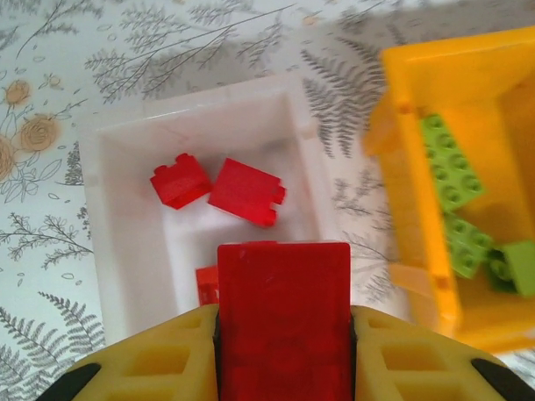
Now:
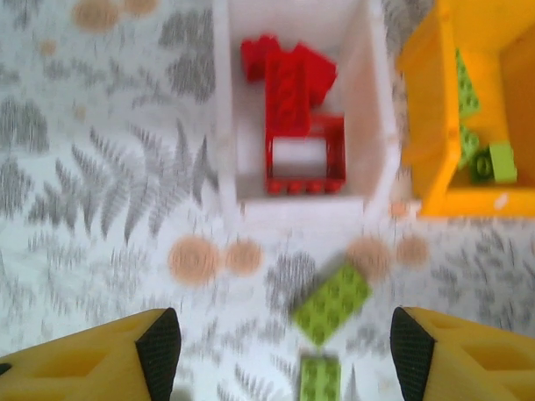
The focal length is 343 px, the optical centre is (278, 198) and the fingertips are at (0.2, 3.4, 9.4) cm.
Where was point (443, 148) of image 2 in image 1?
[433, 297]
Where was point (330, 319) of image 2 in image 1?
out of view
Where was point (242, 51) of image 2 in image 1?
[154, 182]
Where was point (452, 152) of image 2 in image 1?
[446, 311]
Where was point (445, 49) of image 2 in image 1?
[410, 147]
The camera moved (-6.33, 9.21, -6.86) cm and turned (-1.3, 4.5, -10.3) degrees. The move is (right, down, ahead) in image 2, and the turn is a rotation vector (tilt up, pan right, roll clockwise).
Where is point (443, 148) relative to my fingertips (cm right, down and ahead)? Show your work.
Match in image 1: (433, 297)
Lens distortion: small
Without the rotation = (433, 297) rotated by (1.3, -4.5, 10.3) degrees = (382, 309)
Disparity in y = 309 − 148 = 161 px
Pixels from centre = 309 − 198 = 111 px
Depth = (focal length × move down − pixels from centre × move ahead) ÷ disparity = (343 × 9.21 − 111 × (-6.86)) ÷ 161 = (3159.03 − (-761.46)) ÷ 161 = 3920.49 ÷ 161 = 24.4 cm
Right of the camera = (x − centre x) × depth ÷ focal length = (443 − 278) × 24.4 ÷ 343 = 11.7 cm
Down from the camera = (y − centre y) × depth ÷ focal length = (148 − 198) × 24.4 ÷ 343 = -3.6 cm
Offset = (right, down, depth) − fingertips = (11.7, -3.6, 24.4) − (0.2, 3.4, 9.4) = (11.5, -7.0, 15.0) cm
Between the fingers? no
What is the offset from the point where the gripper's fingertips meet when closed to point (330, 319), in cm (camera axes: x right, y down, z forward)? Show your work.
Match in image 1: out of view, so can't triangulate
Depth ≈ 26.3 cm
Right of the camera = (x − centre x) × depth ÷ focal length = (330 − 278) × 26.3 ÷ 343 = 4.0 cm
Down from the camera = (y − centre y) × depth ÷ focal length = (319 − 198) × 26.3 ÷ 343 = 9.3 cm
Offset = (right, down, depth) − fingertips = (4.0, 9.3, 26.3) − (0.2, 3.4, 9.4) = (3.8, 5.9, 16.9) cm
Between the fingers? no
